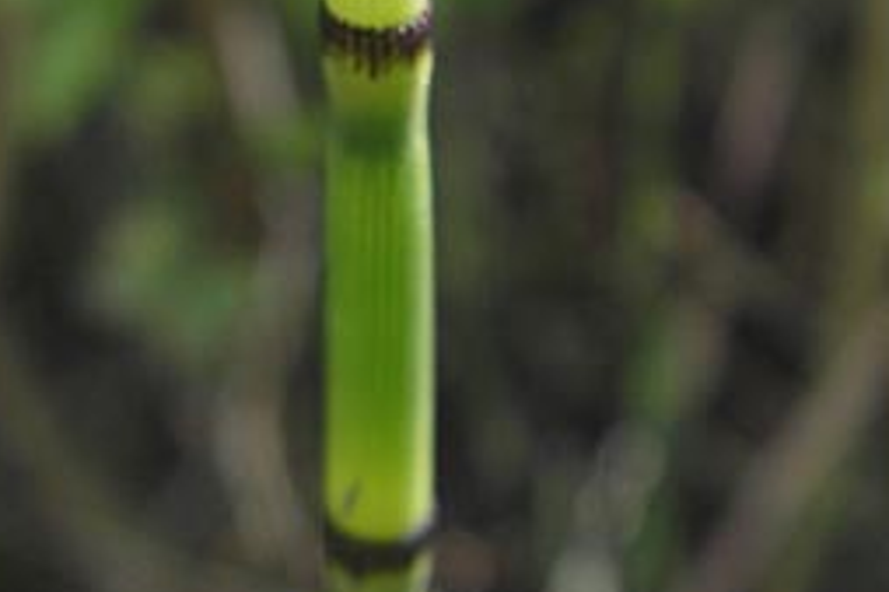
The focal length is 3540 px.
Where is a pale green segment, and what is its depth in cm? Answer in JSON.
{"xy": [379, 306], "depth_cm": 19.3}
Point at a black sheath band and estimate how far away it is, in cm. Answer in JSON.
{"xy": [376, 548], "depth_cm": 20.4}
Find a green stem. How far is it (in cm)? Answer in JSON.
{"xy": [376, 40], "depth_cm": 18.4}
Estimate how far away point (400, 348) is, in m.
0.194
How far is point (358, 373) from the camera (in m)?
0.196
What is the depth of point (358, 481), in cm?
20.1
